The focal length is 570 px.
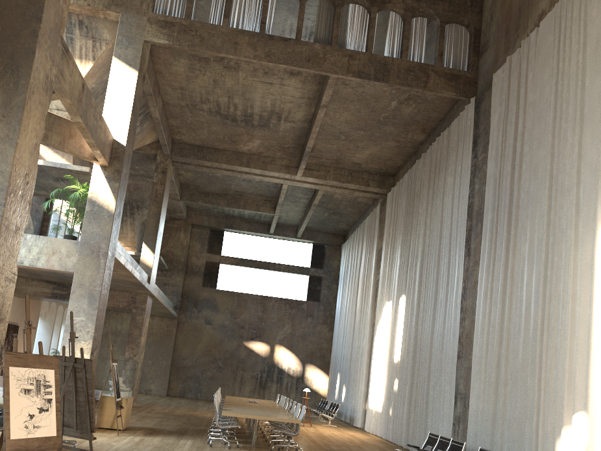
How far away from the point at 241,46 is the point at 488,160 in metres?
6.25

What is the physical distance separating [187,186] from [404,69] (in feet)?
45.1

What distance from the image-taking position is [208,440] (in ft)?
38.4

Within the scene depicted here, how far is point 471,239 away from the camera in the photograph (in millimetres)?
13076

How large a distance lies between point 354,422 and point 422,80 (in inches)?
496

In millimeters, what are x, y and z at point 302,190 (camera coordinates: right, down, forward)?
(100, -1438, 24254)

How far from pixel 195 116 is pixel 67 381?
12691 millimetres

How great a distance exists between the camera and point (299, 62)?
46.0 ft

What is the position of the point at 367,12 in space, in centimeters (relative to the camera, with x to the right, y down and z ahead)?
(168, -528, 1495)

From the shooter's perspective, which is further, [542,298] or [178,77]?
[178,77]

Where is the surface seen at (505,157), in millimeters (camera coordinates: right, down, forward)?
(4125, -1356, 11663)

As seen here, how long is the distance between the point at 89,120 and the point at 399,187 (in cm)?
1145

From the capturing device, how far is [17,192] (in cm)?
584

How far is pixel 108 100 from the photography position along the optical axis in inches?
520

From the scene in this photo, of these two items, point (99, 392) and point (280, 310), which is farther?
point (280, 310)

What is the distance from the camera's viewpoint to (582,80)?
9268mm

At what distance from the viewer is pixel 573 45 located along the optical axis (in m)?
9.79

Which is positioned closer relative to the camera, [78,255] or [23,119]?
[23,119]

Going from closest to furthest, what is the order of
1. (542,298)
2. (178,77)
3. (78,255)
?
(542,298), (78,255), (178,77)

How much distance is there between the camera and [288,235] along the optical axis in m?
29.9

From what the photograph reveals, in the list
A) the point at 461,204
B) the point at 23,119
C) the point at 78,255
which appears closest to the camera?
the point at 23,119

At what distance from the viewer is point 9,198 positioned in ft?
18.6

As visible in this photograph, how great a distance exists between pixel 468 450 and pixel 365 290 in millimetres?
11853
